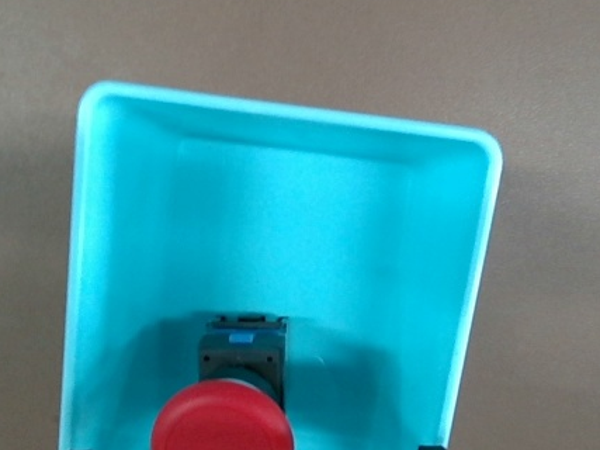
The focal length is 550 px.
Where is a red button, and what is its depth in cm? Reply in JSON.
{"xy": [222, 438], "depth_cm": 14.3}
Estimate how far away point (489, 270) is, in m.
0.212
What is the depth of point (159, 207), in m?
0.198
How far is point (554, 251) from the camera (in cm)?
21.0
